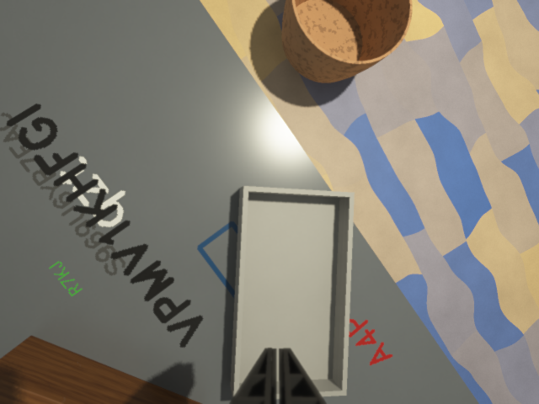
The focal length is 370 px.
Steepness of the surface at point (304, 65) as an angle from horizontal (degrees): 81 deg
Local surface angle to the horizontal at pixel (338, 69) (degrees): 86 deg
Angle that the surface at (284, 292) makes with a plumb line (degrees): 90 deg
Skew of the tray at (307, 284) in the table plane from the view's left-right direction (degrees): 87 deg
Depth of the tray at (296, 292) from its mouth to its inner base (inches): 0.7 inches
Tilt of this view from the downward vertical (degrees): 11 deg
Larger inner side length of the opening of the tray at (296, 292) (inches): 4.9 inches
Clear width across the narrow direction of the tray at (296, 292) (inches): 2.6 inches
